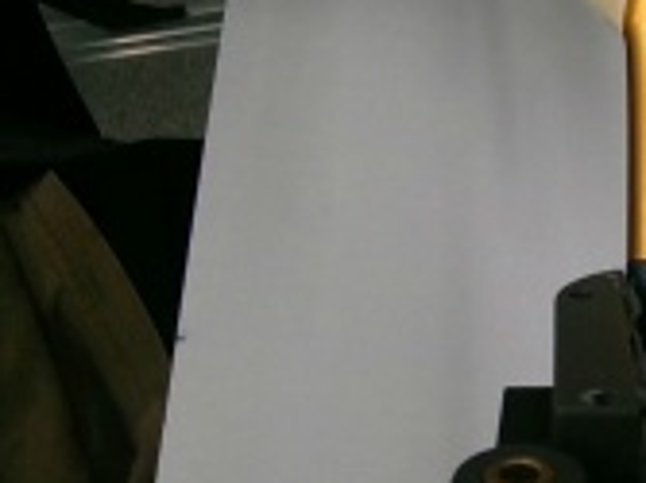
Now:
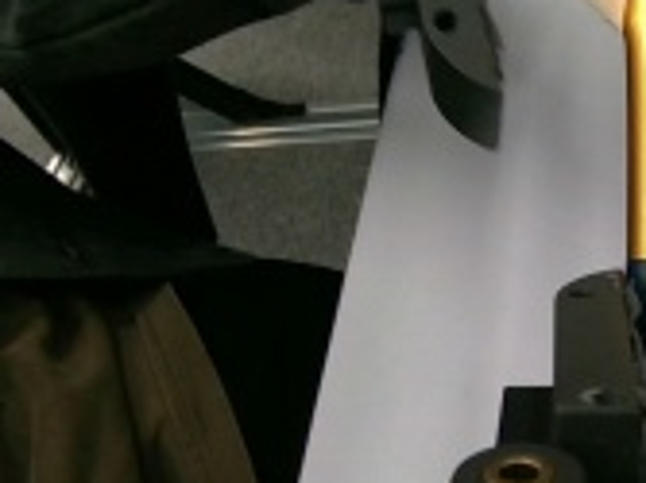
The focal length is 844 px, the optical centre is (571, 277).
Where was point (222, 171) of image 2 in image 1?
[105, 84]
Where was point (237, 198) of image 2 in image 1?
[125, 110]
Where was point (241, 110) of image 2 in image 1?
[116, 17]
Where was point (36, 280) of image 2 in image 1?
out of view
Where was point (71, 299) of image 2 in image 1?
out of view
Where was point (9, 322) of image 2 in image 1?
out of view
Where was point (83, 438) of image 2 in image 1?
out of view
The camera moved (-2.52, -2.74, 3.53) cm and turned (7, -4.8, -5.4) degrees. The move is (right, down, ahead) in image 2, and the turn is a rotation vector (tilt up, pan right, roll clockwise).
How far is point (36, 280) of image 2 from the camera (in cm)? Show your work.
Same point in image 1: out of view, so can't triangulate
Depth by eye ≈ 37.1 cm
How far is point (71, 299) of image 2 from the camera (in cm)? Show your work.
Same point in image 1: out of view, so can't triangulate
Depth by eye ≈ 37.6 cm
